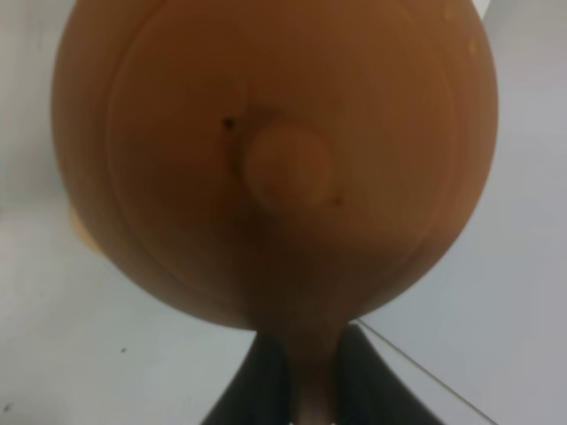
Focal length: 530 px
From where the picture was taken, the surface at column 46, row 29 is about 15.8 centimetres away.
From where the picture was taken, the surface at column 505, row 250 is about 46.5 centimetres away.
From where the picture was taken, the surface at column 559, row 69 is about 40.6 centimetres away.
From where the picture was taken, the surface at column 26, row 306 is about 21.1 centimetres away.
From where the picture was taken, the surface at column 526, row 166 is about 43.6 centimetres away.
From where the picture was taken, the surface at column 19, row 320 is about 21.2 centimetres away.
